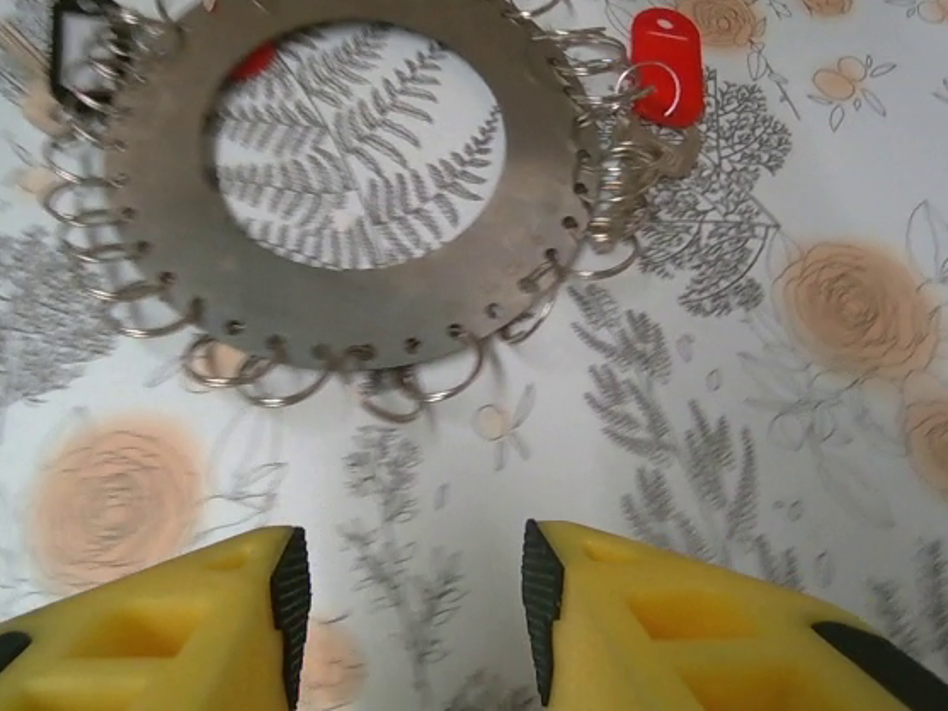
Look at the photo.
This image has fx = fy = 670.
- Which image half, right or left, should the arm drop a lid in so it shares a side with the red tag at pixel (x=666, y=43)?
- Right.
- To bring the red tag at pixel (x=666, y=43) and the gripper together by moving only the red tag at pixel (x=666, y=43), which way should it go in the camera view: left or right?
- Left.
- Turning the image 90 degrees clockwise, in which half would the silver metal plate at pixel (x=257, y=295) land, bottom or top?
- Top.
